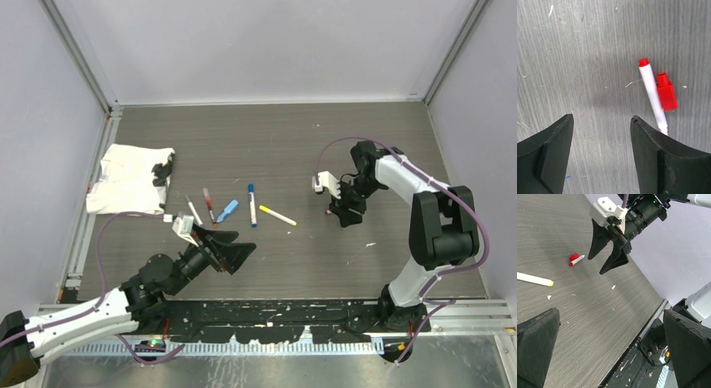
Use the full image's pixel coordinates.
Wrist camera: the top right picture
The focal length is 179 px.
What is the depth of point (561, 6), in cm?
15.1
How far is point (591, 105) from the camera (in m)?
0.185
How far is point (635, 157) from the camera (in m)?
0.124
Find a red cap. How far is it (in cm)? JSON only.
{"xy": [666, 91], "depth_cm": 15.6}
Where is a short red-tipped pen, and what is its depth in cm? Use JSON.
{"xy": [652, 95], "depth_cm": 16.2}
